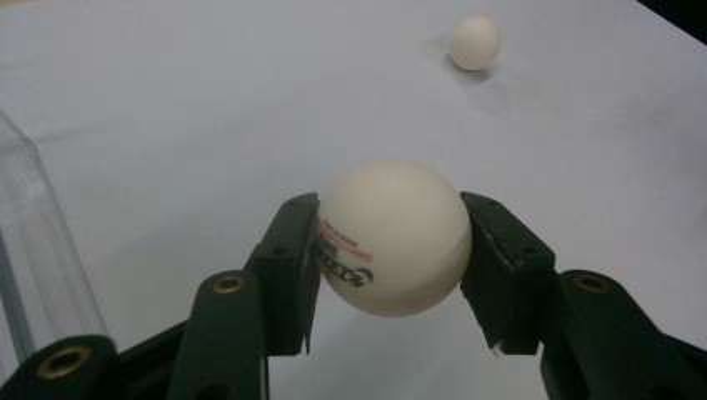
Work out how much farther point x=469, y=187 lies from the camera than the white ping-pong ball at pixel x=392, y=239 does.
[A] 89mm [B] 46mm [C] 173mm
Answer: C
What's the as-the-crow-flies distance from the small ball at pixel x=476, y=42 to the white ping-pong ball at pixel x=392, y=239?
[A] 122mm [B] 254mm [C] 28mm [D] 58mm
Answer: B
So how far away from us is the small ball at pixel x=476, y=42 in this picture?
[A] 73mm [B] 272mm [C] 113mm [D] 175mm
Answer: B
Point x=561, y=127 is how far from the camera?
[A] 103mm [B] 145mm [C] 204mm [D] 286mm
Answer: D
Q: distance between point x=137, y=324 and point x=669, y=147?
[A] 250mm [B] 399mm [C] 157mm [D] 98mm
Answer: B
